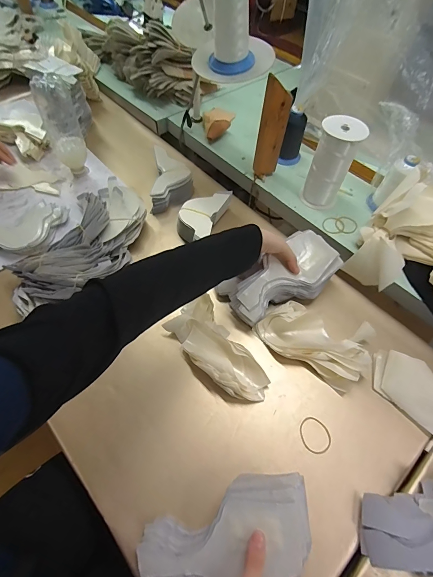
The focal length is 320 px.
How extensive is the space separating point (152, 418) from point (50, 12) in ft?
4.338

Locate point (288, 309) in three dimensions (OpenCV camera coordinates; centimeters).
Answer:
(11.5, 3.3, 51.1)

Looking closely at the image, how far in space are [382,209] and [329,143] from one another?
15.1cm

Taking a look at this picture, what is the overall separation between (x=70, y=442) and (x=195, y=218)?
0.412 meters

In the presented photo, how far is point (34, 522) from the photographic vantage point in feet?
1.395

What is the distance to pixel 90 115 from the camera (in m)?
0.790

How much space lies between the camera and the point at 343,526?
39.5cm

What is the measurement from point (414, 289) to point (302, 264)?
0.674ft

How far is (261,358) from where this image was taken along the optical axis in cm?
50.7

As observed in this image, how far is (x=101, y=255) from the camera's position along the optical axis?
0.564 metres

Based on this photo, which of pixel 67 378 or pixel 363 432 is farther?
pixel 363 432

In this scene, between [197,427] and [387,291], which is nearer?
[197,427]

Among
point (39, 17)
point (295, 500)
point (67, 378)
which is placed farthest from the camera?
point (39, 17)

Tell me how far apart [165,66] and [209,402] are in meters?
0.777

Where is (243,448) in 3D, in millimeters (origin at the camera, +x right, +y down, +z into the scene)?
(36, 218, 436)

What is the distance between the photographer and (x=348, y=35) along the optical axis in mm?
590

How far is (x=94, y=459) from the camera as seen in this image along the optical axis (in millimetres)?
424

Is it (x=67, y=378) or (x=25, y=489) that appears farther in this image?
(x=25, y=489)

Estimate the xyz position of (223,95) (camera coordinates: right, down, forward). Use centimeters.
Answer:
(1.8, -52.2, 86.4)

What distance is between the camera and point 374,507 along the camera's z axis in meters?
0.389

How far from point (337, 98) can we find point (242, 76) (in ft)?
0.926

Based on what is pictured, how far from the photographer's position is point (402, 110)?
1.779ft

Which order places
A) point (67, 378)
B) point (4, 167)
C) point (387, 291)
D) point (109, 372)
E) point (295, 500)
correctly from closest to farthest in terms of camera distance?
1. point (67, 378)
2. point (295, 500)
3. point (109, 372)
4. point (387, 291)
5. point (4, 167)
